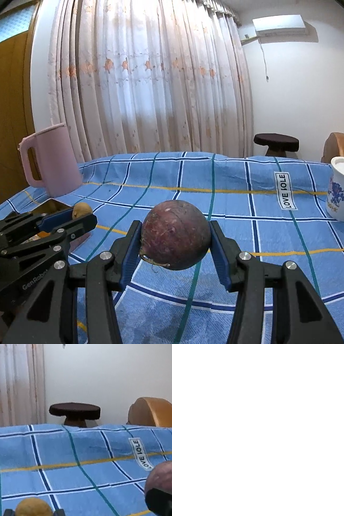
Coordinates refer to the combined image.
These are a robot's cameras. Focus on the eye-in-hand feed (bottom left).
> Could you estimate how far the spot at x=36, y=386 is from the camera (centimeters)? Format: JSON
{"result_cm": 230.3}
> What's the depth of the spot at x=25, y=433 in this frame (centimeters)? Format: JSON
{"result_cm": 36.7}
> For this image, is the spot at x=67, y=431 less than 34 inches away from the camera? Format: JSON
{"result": true}
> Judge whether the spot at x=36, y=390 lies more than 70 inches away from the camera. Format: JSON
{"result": true}
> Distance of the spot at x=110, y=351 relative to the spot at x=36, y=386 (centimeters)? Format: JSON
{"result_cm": 112.8}
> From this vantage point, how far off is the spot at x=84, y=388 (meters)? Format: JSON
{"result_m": 2.565}
